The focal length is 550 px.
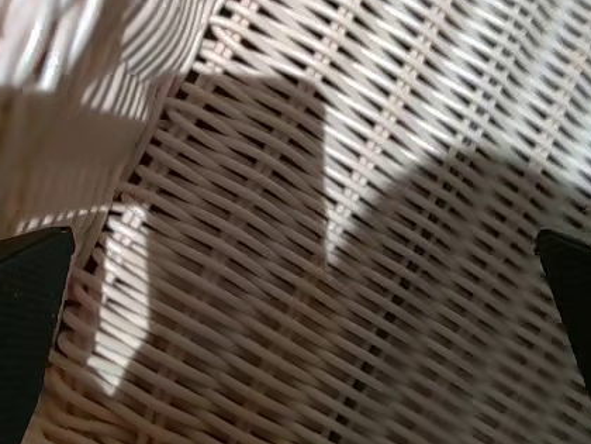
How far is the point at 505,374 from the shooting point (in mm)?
182

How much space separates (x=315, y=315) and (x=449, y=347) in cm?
4.4

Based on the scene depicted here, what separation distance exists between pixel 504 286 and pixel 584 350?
3.28 inches

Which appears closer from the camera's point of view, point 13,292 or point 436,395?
point 13,292

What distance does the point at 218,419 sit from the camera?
160 mm

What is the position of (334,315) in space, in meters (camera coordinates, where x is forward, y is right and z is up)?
(0.172, 0.011, -0.028)

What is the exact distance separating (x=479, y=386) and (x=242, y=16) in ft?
0.441

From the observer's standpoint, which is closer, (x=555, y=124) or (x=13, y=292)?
(x=13, y=292)

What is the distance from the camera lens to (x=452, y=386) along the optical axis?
0.588 ft

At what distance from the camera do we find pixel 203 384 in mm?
159

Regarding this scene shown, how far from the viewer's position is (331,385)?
0.556 ft

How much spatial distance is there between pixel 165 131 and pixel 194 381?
0.236 feet

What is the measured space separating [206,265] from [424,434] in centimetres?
8.6

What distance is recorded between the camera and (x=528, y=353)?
183 mm

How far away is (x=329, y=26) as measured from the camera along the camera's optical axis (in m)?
0.164

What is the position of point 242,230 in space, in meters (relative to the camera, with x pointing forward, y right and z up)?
(0.161, -0.016, -0.002)

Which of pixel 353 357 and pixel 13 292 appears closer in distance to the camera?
pixel 13 292

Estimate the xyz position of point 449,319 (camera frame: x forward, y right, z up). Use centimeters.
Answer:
(17.8, 4.7, -3.0)

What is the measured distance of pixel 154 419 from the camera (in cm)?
15.6

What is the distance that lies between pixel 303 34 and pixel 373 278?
77 mm

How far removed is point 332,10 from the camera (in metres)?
0.164
